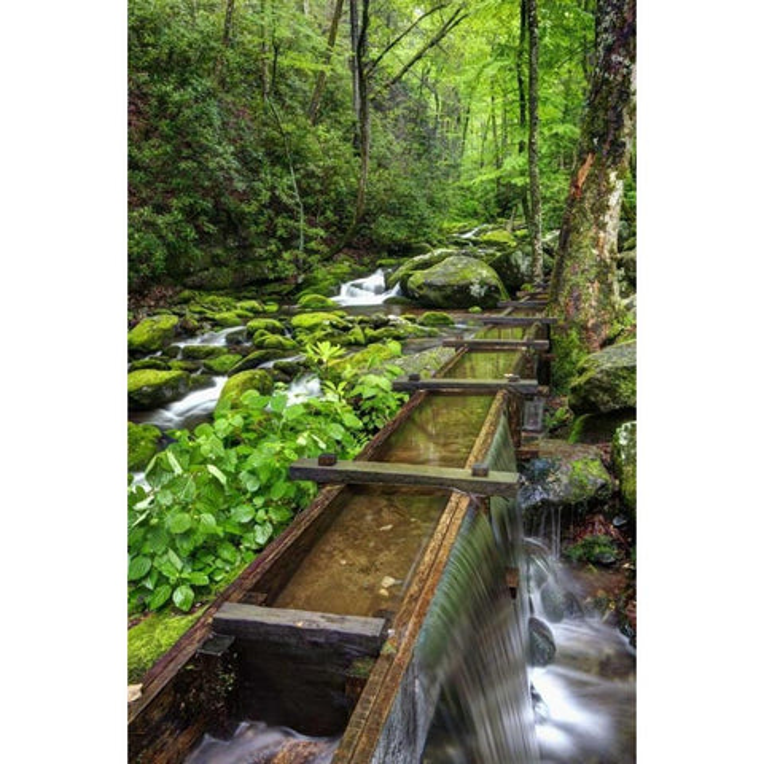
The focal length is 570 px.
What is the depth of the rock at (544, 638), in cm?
445.9
